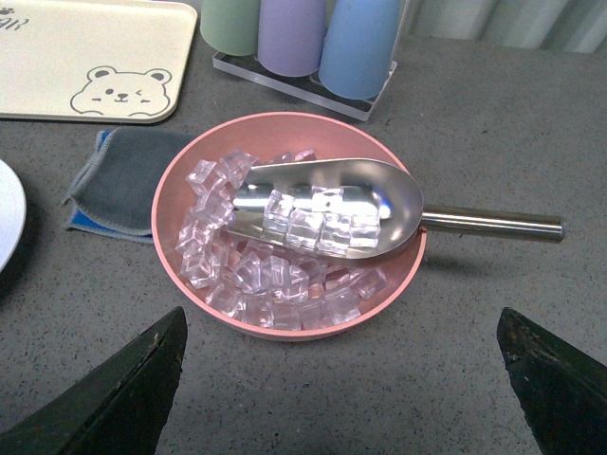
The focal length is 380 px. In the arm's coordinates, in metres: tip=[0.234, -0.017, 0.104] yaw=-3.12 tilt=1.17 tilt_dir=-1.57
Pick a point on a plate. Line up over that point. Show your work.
Plate: pixel (11, 190)
Where the gripper would land: (295, 441)
Offset right in the image ≈ -0.260 m
Offset up in the image ≈ 0.186 m
Image right, in the arm's axes = (cos(yaw), sin(yaw)) = (cos(-3.12), sin(-3.12)) = (-1.000, -0.022)
Image up, in the arm's axes = (-sin(yaw), cos(yaw)) = (0.022, -1.000)
Move = offset right · image right + offset up · image up = -0.260 · (-1.000, -0.022) + 0.186 · (0.022, -1.000) = (0.264, -0.180) m
Goal = tip + move = (0.234, -0.017) + (0.264, -0.180) = (0.498, -0.197) m
Distance to move = √(0.264² + (-0.180)²) = 0.320 m
Lined up before moving (within 0.02 m)? 0.320 ≥ 0.02, so no
